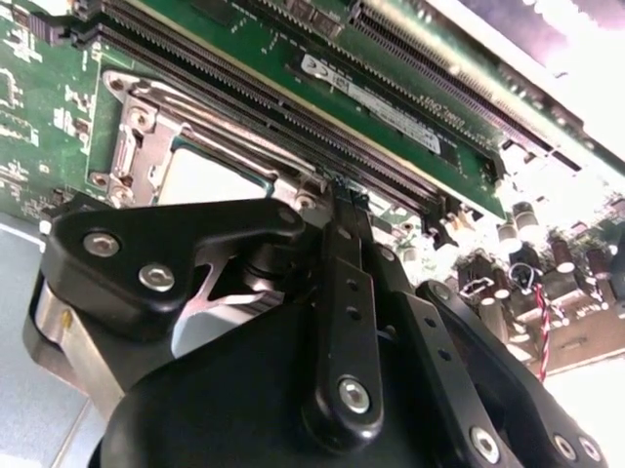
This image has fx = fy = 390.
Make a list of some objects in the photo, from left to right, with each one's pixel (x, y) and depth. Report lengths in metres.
- green RAM module: [303, 68]; 0.101 m
- green computer motherboard: [385, 90]; 0.121 m
- green RAM module: [451, 77]; 0.108 m
- red white twisted wire: [541, 303]; 0.153 m

